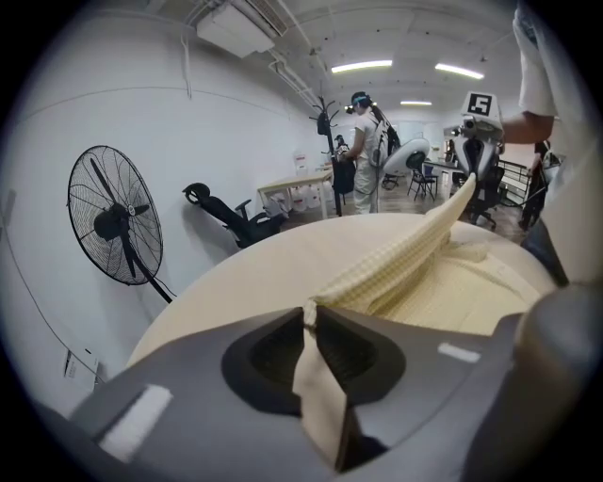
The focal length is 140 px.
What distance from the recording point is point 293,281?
10.55 inches

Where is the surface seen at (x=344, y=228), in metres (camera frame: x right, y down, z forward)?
(0.117, -0.034, 0.418)

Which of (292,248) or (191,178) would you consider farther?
(191,178)

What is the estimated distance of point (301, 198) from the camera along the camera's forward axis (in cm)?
294.4

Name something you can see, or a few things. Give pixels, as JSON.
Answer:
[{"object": "cloth", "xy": [404, 259]}]

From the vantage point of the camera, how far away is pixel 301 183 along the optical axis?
5.677ft

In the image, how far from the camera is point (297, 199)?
296.2 cm

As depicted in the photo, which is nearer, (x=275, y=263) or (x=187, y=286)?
(x=275, y=263)

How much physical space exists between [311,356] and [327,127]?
1995 millimetres

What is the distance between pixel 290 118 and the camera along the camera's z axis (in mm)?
2853

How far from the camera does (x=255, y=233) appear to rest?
1308 mm

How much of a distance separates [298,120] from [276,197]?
3532 millimetres

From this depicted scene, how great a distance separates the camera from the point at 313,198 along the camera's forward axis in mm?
2917

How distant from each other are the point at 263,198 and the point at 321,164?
262.2 centimetres

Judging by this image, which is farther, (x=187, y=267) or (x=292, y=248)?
(x=187, y=267)

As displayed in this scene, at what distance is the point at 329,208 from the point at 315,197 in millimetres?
416

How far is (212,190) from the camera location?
51.46 inches

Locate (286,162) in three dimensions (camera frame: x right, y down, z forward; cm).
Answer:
(-39.0, -162.0, 275.1)
